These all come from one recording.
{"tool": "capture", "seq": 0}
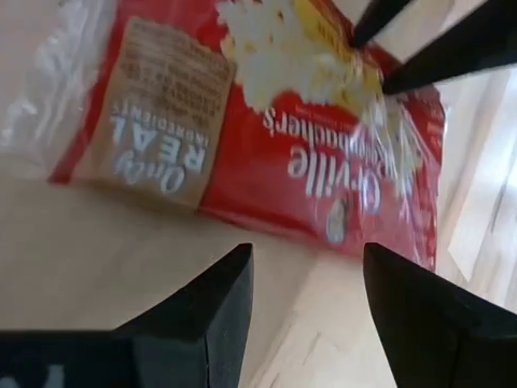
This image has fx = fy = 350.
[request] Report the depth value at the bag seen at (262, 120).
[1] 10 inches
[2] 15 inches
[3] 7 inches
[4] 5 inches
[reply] [4] 5 inches
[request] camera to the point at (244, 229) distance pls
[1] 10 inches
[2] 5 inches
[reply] [2] 5 inches
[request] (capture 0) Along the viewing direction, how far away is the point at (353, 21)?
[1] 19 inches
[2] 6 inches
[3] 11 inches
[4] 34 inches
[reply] [2] 6 inches
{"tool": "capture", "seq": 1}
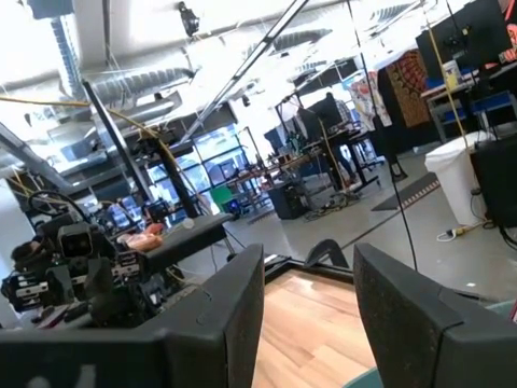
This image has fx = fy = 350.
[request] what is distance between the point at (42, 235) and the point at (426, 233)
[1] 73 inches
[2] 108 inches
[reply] [2] 108 inches
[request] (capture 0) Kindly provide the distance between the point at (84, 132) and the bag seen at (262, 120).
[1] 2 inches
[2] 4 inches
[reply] [1] 2 inches
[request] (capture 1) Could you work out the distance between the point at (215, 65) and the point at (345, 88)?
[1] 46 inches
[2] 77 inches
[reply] [2] 77 inches
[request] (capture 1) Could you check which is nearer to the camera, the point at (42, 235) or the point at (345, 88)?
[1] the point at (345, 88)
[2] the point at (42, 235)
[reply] [2] the point at (42, 235)
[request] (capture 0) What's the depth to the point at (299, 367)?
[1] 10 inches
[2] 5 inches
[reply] [2] 5 inches
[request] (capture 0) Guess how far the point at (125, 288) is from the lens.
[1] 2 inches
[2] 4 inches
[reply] [2] 4 inches
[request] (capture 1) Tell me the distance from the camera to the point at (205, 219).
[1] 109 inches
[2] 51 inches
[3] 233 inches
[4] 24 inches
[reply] [2] 51 inches
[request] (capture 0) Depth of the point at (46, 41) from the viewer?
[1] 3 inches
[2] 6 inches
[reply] [1] 3 inches
